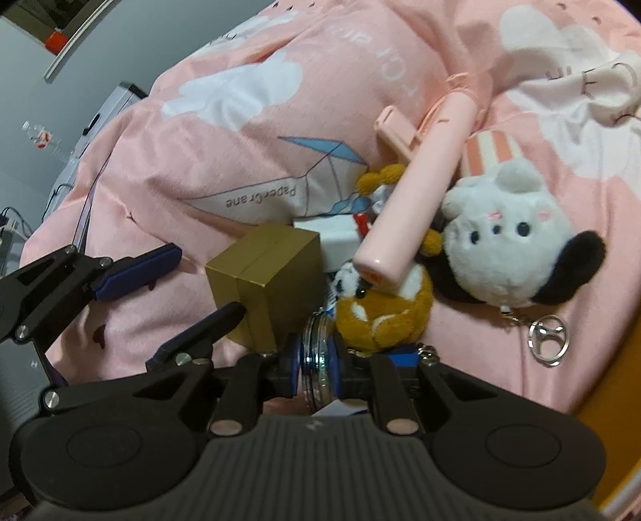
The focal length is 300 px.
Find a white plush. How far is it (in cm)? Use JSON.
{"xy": [501, 270], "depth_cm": 12.9}
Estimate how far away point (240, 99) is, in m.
0.178
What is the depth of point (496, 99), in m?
0.186
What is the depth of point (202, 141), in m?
0.170
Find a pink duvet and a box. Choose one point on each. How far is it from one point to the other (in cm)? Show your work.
Pink duvet: at (257, 129), depth: about 17.1 cm
Box: at (272, 270), depth: about 15.2 cm
Difference in the image plane: about 9.0 cm
Depth difference = 17.1 - 15.2 = 1.9 cm
Total distance = sqrt(difference in the image plane^2 + depth difference^2) = sqrt(9.0^2 + 1.9^2) = 9.2 cm
